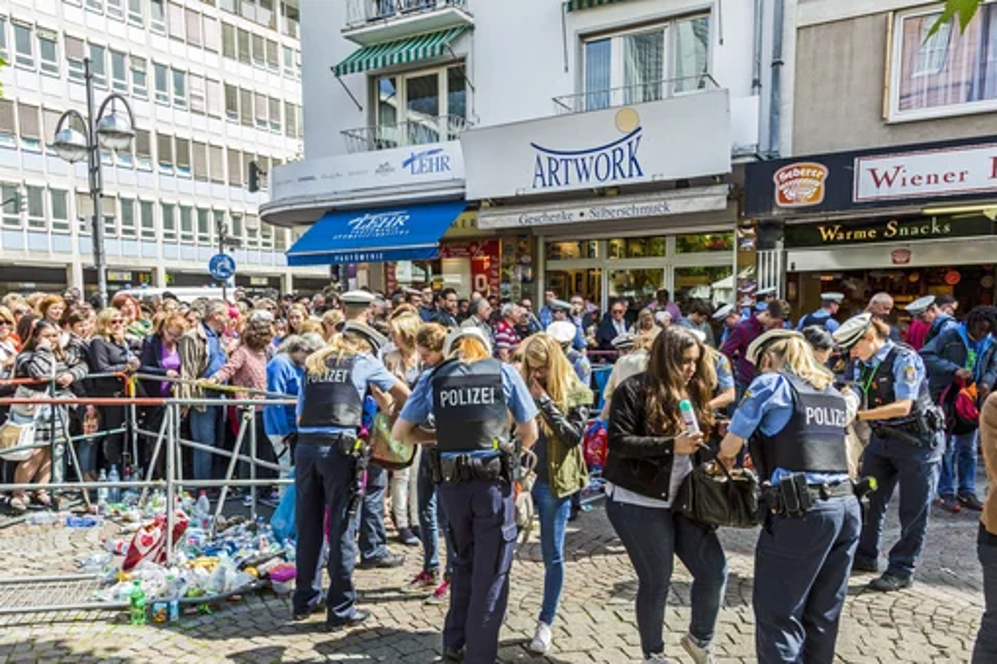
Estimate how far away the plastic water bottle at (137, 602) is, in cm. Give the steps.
Endpoints: (137, 580), (138, 624)
Actual span ≈ 27.7 cm
Span in the image = √((138 − 137)² + (624 − 580)²) = 44 px
Focal length ≈ 780 px
Depth = focal length × actual span ÷ span in the image = 780 × 27.7 ÷ 44 = 491.0 cm
